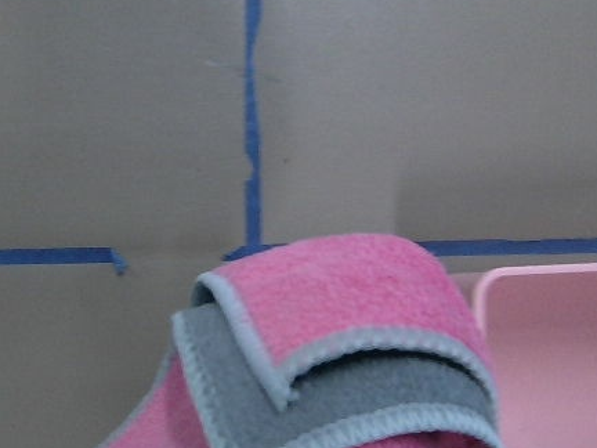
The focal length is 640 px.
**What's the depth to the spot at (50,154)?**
15.5in

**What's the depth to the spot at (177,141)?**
15.7in

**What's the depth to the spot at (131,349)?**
15.6in

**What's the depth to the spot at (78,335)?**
15.5in

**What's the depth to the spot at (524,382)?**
16.2in

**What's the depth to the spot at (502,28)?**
16.3in

